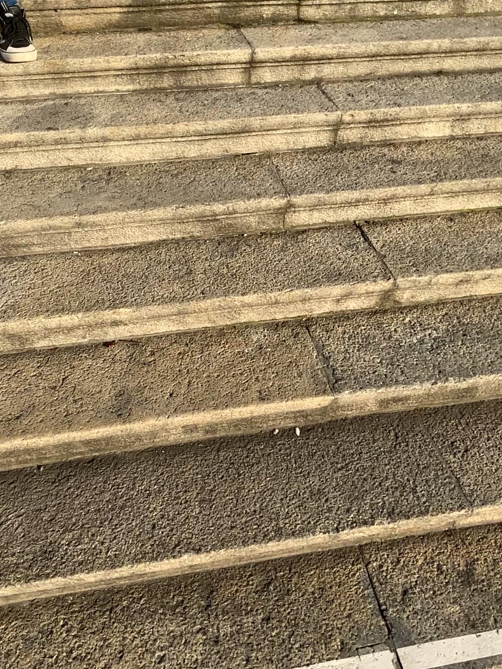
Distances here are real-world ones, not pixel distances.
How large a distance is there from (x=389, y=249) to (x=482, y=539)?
0.88m

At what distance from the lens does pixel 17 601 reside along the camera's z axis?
1.42 meters

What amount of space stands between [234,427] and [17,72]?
1552 mm

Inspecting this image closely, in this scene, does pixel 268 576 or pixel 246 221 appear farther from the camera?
pixel 246 221

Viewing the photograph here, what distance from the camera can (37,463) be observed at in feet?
5.17

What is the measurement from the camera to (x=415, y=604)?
1.41 meters

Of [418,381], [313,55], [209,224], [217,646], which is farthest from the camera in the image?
[313,55]

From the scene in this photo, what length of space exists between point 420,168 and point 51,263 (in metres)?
1.26

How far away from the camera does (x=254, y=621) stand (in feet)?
4.52

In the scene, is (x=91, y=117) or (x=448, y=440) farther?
(x=91, y=117)

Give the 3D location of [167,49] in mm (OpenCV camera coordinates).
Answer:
(-310, -1053, 2183)

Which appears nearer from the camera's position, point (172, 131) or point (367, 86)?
point (172, 131)

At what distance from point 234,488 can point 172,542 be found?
21cm

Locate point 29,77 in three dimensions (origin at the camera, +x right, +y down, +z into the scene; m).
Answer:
(-0.81, -0.93, 2.14)

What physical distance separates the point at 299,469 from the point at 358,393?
10.1 inches

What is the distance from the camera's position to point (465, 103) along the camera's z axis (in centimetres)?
218

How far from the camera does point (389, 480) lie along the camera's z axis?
1525 mm

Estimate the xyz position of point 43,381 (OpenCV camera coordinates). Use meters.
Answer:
(-0.57, 0.13, 1.62)

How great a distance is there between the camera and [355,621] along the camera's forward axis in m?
1.38

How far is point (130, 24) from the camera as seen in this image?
230cm

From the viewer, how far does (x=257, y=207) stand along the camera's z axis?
1.87 meters

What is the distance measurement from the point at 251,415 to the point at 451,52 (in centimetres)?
169

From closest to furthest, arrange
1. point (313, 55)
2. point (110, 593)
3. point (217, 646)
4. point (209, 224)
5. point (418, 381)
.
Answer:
point (217, 646) < point (110, 593) < point (418, 381) < point (209, 224) < point (313, 55)
